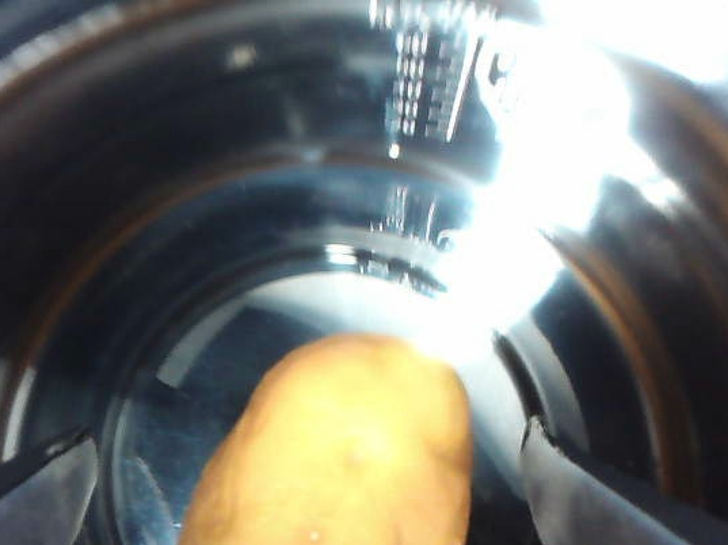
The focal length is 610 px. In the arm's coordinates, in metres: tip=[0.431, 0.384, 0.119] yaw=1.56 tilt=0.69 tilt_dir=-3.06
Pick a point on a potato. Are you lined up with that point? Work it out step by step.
Potato: pixel (334, 495)
Where the gripper would land if lowered vertically: (309, 441)
Error right in the image ≈ 0.006 m
Error up in the image ≈ -0.011 m
Image right, in the arm's axes = (cos(yaw), sin(yaw)) = (cos(1.56), sin(1.56)) = (0.011, 1.000)
Image up, in the arm's axes = (-sin(yaw), cos(yaw)) = (-1.000, 0.011)
Move = error right * image right + error up * image up = 0.006 * (0.011, 1.000) + (-0.011) * (-1.000, 0.011) = (0.011, 0.006) m
New position = tip + move = (0.431, 0.384) + (0.011, 0.006) = (0.442, 0.390) m
Length of the move = sqrt(0.011^2 + 0.006^2) = 0.013 m
Lined up (within 0.02 m)? 0.013 < 0.02, so yes
